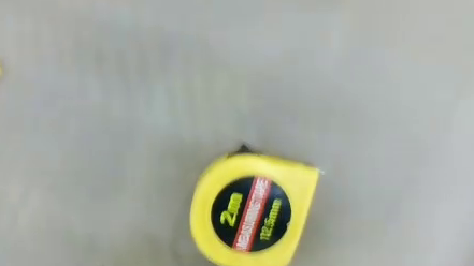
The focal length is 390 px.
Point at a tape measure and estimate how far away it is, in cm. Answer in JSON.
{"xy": [253, 213], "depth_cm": 18.7}
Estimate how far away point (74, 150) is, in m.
0.20
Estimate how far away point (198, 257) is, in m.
0.21
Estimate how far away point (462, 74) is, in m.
0.20
